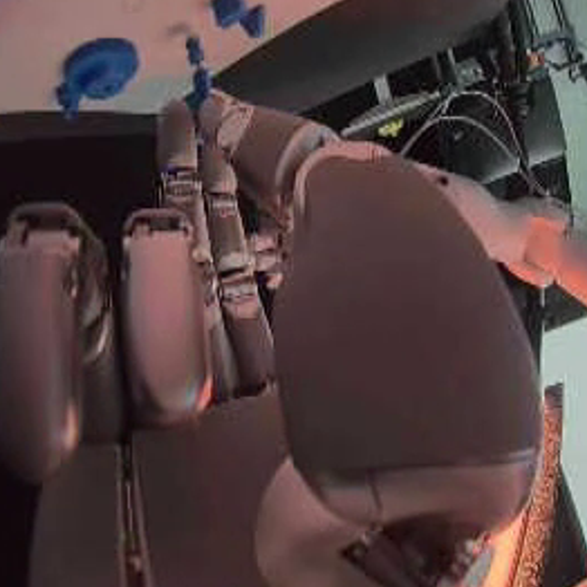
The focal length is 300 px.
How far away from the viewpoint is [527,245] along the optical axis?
40.7cm

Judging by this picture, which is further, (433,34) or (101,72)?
(433,34)

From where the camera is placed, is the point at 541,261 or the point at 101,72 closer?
the point at 101,72

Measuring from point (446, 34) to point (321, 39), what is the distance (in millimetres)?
316

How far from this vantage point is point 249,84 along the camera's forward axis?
396mm

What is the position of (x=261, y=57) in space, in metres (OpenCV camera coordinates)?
(-0.040, -0.228, 0.318)

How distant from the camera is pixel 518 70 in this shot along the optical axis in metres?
0.463

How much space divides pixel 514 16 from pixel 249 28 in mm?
615

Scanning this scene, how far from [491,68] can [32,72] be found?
0.794 m

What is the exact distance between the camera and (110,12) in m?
0.142

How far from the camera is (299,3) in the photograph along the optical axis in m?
0.222

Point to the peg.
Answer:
(198, 90)

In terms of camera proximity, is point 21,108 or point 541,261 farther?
point 541,261

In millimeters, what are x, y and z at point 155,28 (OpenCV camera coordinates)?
(-110, -162, 183)

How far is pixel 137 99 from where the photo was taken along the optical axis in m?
0.292

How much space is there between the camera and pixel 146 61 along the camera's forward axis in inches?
8.82

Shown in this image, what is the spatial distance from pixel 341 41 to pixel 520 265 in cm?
40.1

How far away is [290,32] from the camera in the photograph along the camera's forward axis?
0.280 m
